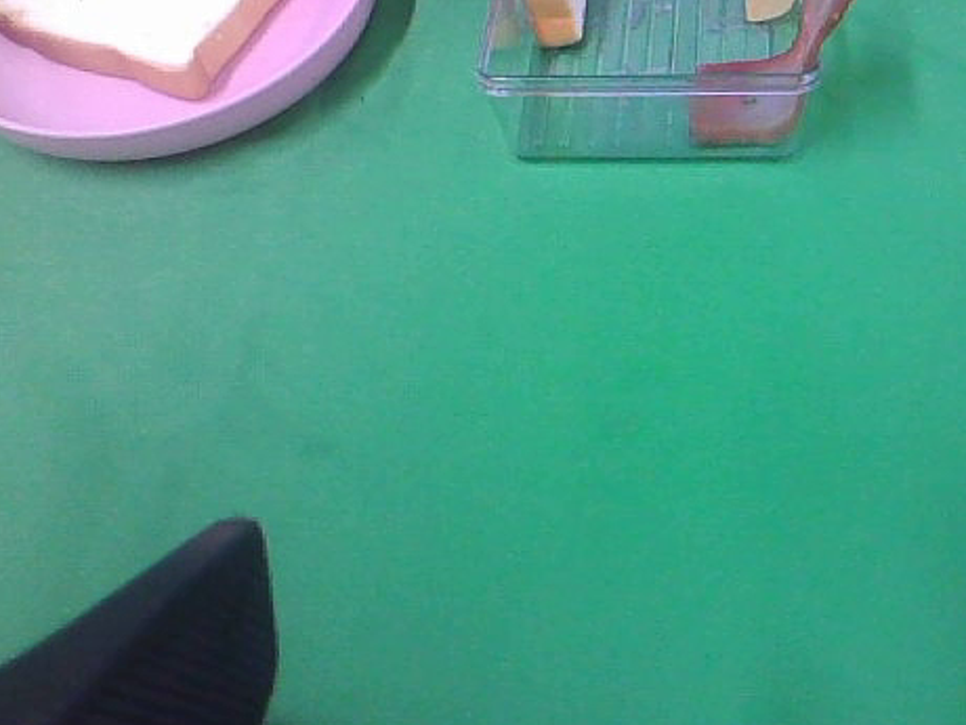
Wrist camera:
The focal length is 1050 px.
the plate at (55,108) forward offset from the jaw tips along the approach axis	37.2 cm
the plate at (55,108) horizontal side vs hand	Left
